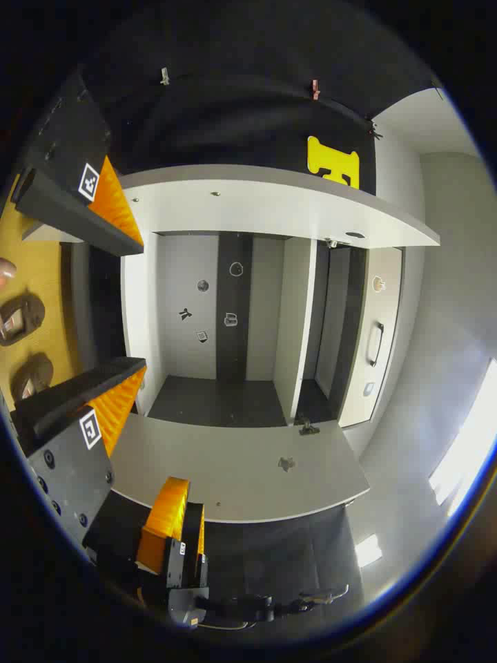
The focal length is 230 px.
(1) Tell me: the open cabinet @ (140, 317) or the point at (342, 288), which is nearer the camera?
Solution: open cabinet @ (140, 317)
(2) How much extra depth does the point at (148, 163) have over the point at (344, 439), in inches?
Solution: 5.5
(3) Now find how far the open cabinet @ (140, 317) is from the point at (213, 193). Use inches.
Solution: 17.0
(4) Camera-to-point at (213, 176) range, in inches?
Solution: 5.7
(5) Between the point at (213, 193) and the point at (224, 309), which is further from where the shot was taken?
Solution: point at (224, 309)
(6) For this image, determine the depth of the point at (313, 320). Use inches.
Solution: 29.9
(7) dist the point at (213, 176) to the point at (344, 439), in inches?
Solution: 24.8
